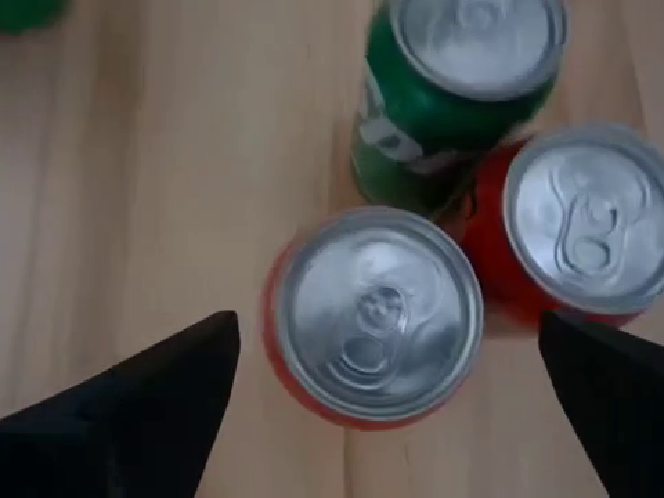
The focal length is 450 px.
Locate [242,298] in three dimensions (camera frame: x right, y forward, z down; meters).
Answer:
(-0.047, 0.239, 0.026)

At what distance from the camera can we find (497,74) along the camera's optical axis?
5.08 inches

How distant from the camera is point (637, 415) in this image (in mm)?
74

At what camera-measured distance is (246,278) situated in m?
0.241

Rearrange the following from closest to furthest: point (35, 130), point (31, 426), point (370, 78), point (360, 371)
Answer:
1. point (31, 426)
2. point (360, 371)
3. point (370, 78)
4. point (35, 130)

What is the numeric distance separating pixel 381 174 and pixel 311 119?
8.0cm

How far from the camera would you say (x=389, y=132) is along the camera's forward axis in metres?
0.159

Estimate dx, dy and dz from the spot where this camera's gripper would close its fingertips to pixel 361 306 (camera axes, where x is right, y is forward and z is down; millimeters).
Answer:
(-6, 7, -5)

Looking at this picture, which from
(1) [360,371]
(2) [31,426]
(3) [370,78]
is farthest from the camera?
(3) [370,78]

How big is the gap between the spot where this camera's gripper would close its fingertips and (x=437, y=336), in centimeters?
1.6

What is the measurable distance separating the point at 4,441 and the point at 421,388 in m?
0.091

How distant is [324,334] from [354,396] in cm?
1.7

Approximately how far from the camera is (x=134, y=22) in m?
0.268

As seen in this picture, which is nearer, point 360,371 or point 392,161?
point 360,371

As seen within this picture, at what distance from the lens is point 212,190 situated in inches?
9.84

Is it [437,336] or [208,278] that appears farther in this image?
[208,278]

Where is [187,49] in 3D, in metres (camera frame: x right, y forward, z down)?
(-0.085, 0.266, -0.118)

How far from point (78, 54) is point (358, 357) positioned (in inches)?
10.13

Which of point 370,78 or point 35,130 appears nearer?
point 370,78

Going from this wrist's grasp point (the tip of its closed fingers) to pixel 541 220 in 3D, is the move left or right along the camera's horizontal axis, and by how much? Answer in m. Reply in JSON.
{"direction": "right", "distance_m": 0.045}

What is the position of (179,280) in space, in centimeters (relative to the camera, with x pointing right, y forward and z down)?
(-8.1, 24.0, 1.7)

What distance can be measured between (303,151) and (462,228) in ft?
0.441

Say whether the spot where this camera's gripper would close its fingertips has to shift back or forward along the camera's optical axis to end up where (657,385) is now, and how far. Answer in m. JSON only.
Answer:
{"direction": "back", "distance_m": 0.040}

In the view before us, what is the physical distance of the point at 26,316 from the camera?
0.236 metres

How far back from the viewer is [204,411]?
0.087 metres

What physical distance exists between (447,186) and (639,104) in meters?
0.172

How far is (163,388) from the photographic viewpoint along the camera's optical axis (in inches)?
2.86
